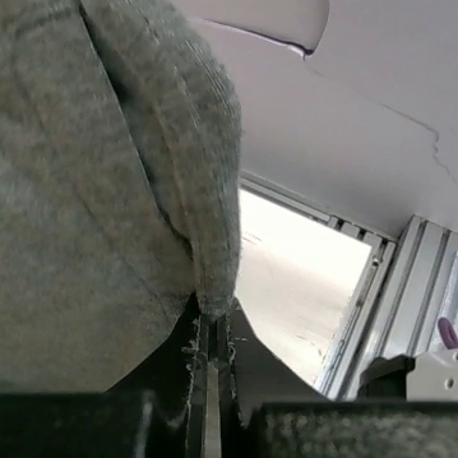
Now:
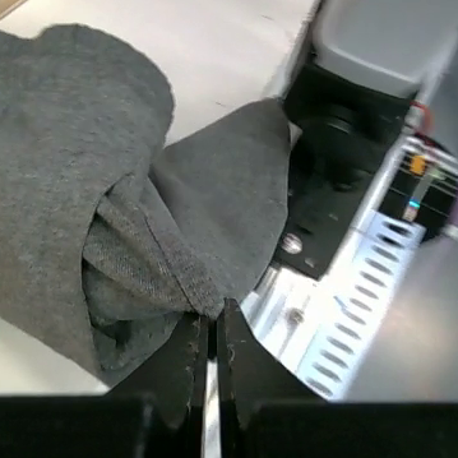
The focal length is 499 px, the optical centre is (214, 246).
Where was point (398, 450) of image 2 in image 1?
on the gripper
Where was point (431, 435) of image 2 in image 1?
on the gripper
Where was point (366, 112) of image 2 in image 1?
moved
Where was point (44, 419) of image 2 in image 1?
on the gripper
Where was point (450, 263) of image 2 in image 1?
out of view
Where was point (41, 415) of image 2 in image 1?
on the gripper
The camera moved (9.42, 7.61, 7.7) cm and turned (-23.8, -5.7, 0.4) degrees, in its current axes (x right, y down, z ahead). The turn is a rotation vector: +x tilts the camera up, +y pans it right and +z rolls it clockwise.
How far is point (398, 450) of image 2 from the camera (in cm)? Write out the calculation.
Same point in image 1: it moves with the camera, so can't triangulate
Estimated depth ≈ 3.2 cm
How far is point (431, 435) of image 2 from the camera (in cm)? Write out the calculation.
Same point in image 1: it moves with the camera, so can't triangulate
Estimated depth ≈ 3.2 cm
